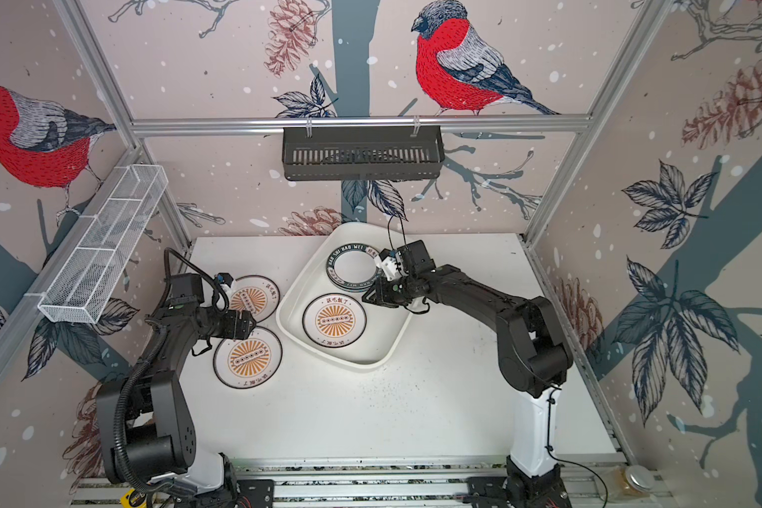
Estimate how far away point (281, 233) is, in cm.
125.6
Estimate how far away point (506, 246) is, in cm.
121.7
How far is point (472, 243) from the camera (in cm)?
122.9
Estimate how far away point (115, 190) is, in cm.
85.2
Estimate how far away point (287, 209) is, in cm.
119.5
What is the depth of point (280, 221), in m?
1.226
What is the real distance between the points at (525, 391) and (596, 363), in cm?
56.3
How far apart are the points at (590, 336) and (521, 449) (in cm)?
52.0
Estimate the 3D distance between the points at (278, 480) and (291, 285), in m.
0.468
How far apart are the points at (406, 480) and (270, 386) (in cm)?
37.8
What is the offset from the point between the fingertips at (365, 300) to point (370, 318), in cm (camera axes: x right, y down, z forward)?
1.9, 5.8, 5.3
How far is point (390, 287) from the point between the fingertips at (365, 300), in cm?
11.5
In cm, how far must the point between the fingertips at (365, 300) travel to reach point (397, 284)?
13.4
